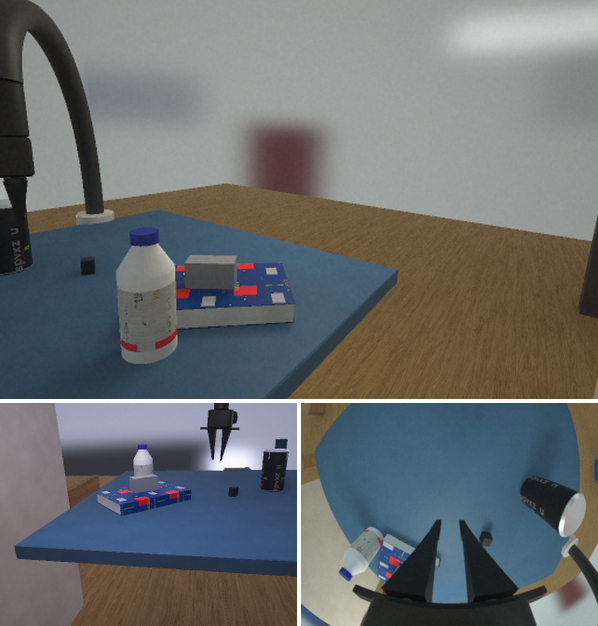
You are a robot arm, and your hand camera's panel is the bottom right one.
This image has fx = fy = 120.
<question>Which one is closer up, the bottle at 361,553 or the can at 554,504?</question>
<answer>It's the can.</answer>
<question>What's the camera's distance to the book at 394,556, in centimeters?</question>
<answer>Looks like 25.2 centimeters.</answer>
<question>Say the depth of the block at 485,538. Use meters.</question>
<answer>0.217 meters from the camera.</answer>
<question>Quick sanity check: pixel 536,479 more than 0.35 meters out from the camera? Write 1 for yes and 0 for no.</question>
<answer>0</answer>
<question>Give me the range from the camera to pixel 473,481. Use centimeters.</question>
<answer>19.6 centimeters, roughly.</answer>
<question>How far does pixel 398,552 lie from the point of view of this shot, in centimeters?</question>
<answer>Estimated at 24.3 centimeters.</answer>
